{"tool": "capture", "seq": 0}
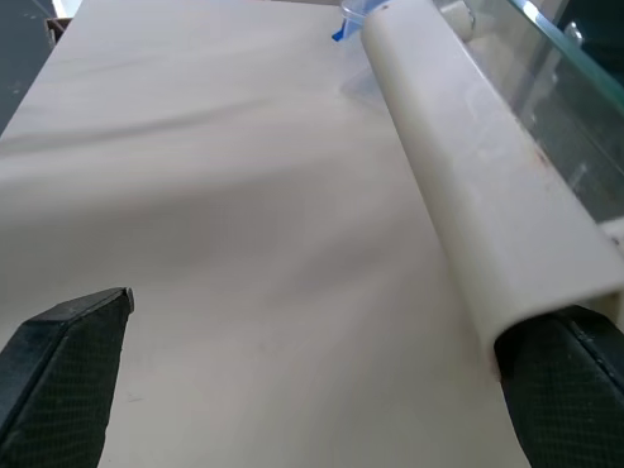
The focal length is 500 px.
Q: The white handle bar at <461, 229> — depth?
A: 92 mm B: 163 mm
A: A
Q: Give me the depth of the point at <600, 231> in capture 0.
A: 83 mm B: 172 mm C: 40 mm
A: A
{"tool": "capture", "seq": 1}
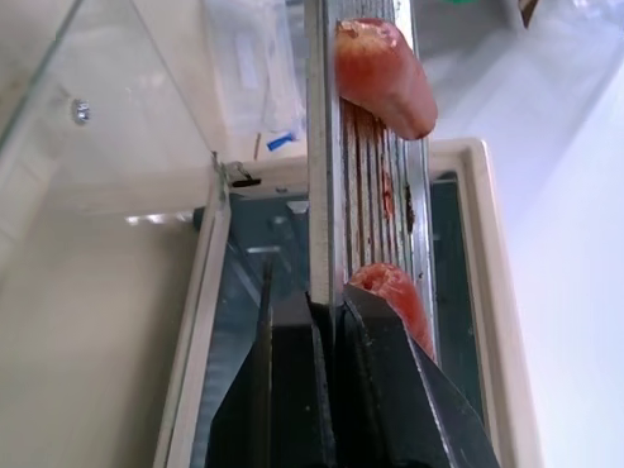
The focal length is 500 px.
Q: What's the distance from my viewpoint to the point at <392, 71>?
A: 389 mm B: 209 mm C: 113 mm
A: C
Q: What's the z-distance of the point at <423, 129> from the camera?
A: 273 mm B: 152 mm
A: B
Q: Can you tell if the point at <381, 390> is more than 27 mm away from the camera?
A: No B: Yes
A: B
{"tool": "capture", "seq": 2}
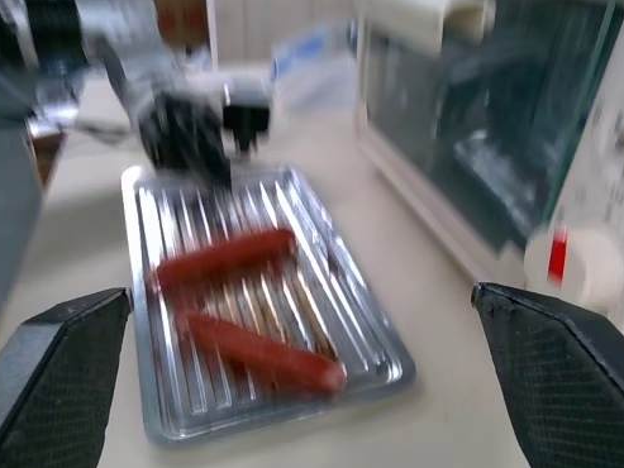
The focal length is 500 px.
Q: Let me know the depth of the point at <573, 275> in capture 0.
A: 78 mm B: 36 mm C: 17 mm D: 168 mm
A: A
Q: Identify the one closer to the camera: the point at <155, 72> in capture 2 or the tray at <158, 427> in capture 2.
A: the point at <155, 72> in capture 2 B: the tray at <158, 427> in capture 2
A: B
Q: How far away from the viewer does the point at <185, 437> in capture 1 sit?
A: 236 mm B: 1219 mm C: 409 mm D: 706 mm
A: A
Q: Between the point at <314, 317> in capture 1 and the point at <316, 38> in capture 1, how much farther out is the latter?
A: 20 mm
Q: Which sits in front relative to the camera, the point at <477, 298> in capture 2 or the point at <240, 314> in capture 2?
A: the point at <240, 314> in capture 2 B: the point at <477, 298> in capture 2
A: B
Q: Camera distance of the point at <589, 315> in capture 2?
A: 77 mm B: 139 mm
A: A
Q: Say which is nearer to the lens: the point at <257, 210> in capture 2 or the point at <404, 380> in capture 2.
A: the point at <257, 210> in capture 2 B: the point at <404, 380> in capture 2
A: B
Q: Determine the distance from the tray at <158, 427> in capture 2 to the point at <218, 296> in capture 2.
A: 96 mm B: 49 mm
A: A
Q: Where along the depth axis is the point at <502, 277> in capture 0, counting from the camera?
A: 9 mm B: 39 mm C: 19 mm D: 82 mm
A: D
